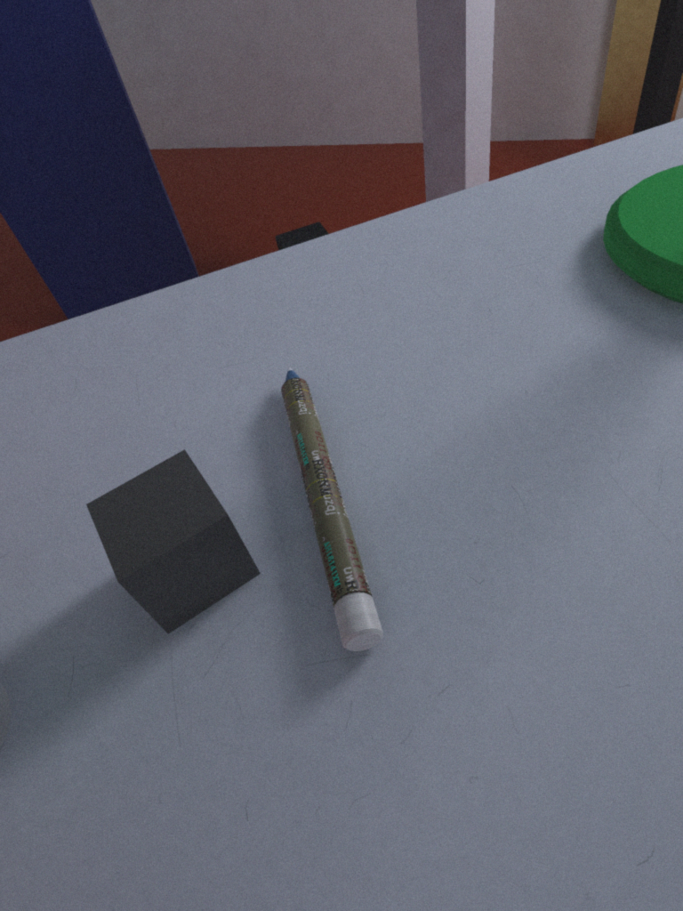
required jaw opening for the block at pixel (172, 542)	3.6 centimetres
the block at pixel (172, 542) major axis length	5.1 centimetres
the marker at pixel (331, 521) measured width	1.2 centimetres
